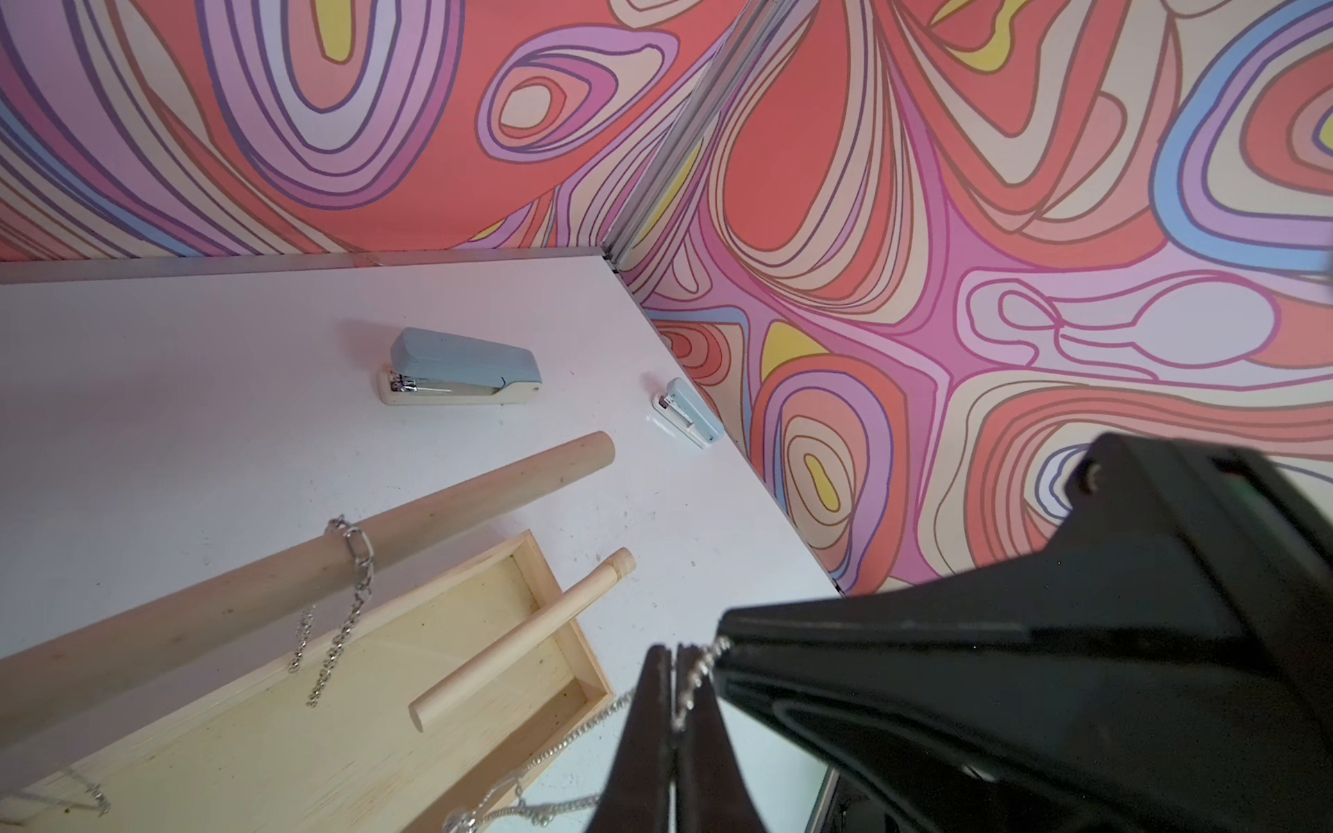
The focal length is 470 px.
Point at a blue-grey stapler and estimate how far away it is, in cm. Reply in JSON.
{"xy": [446, 368], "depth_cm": 43.3}
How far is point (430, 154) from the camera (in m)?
0.496
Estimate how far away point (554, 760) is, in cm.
33.3
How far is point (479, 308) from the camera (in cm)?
56.2
